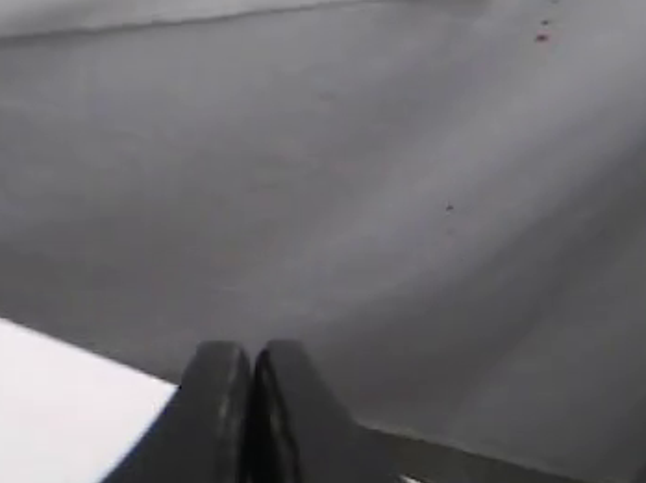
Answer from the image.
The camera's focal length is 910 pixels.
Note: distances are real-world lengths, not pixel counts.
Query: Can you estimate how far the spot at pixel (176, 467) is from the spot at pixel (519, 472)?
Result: 1627 mm
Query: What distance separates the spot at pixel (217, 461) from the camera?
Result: 85 mm
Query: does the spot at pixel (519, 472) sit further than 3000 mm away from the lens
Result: No
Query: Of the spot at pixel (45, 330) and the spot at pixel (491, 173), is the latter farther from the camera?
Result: No
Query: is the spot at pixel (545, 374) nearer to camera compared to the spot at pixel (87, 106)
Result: No
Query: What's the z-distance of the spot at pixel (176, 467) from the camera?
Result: 82 mm
